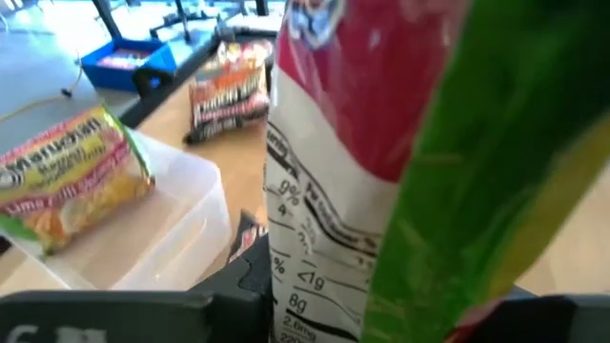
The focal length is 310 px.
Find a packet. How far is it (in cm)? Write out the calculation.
Location: (74, 172)
Edge pixels: (38, 136), (91, 226)
Span in pixels = sqrt((91 - 38)**2 + (226 - 136)**2) = 104 px
Real span ~ 10.1 cm
Distance from the camera = focal length * real span / span in pixels = 310 * 10.1 / 104 = 30.1 cm
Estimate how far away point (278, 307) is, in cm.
6.8
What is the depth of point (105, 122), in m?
0.29
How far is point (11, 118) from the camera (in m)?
2.13
